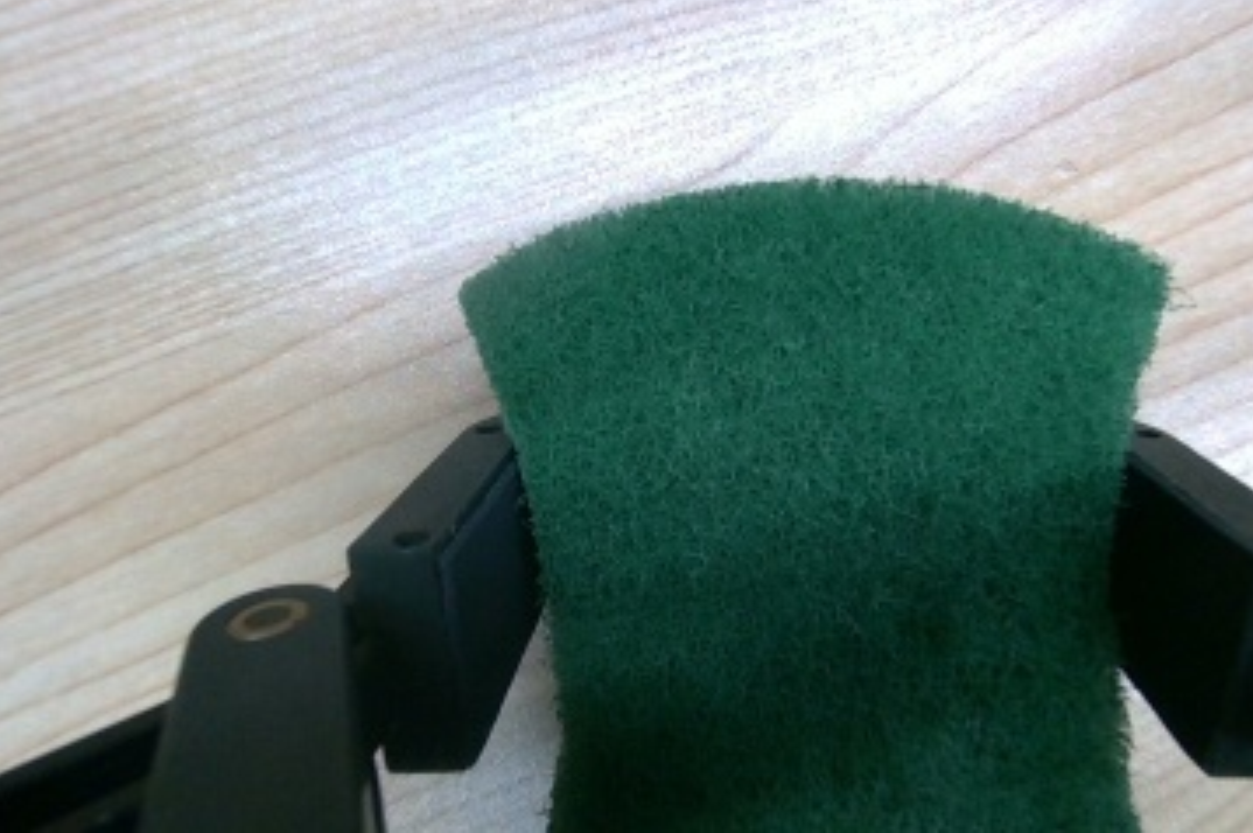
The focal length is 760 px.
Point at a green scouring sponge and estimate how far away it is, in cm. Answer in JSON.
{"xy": [813, 369], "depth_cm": 7.2}
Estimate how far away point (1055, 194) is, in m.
0.11
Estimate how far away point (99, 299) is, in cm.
10.5
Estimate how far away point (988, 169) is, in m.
0.11
